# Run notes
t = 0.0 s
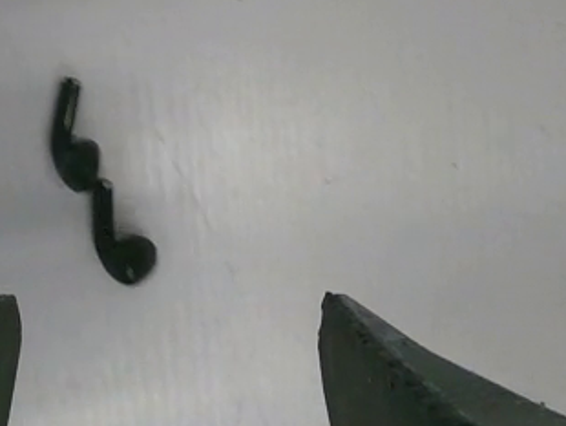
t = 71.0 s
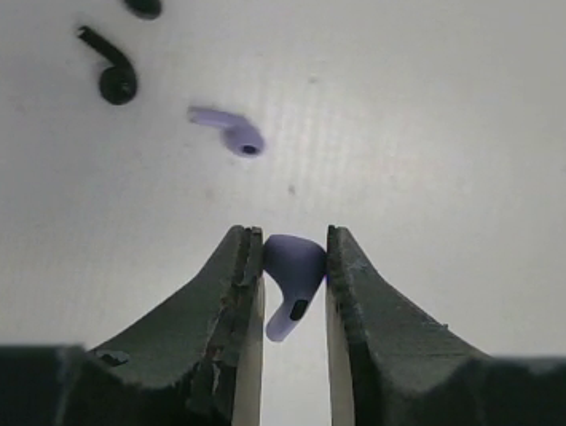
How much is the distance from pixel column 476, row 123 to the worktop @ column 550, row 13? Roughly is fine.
6 cm

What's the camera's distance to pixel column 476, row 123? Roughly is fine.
28 cm

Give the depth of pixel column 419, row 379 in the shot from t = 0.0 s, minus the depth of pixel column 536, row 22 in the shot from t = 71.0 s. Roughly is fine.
-17 cm

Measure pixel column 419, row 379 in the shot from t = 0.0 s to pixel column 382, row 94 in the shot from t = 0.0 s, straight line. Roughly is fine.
15 cm

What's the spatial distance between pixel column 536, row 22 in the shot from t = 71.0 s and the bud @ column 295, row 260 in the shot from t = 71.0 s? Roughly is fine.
19 cm

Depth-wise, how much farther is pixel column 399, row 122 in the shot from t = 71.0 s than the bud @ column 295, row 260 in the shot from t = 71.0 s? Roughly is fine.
12 cm

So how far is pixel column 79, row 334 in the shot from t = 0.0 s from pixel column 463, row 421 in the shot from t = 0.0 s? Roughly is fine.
15 cm

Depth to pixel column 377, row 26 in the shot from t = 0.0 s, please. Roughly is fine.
24 cm

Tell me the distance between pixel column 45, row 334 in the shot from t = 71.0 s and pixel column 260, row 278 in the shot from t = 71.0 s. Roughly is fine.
15 cm

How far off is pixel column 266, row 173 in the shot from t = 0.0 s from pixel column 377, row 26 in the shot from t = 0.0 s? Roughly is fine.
6 cm

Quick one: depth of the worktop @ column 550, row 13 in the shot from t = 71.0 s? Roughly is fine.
27 cm

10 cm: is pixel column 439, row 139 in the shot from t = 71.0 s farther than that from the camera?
yep

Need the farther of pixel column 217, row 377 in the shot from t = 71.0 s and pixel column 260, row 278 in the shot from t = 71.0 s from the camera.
pixel column 260, row 278 in the shot from t = 71.0 s

